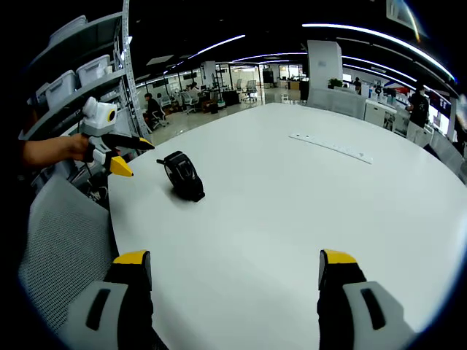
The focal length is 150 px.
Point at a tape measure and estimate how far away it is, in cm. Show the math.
Position in the image: (183, 175)
Edges: (169, 154), (198, 200)
Size in pixels = √((198 - 169)² + (200 - 154)²) = 54 px
Actual size ≈ 10.7 cm
Depth = focal length × actual size / size in pixels = 150 × 10.7 / 54 = 29.7 cm
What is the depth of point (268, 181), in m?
0.318
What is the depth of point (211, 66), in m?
4.864
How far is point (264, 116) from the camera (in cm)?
73.8
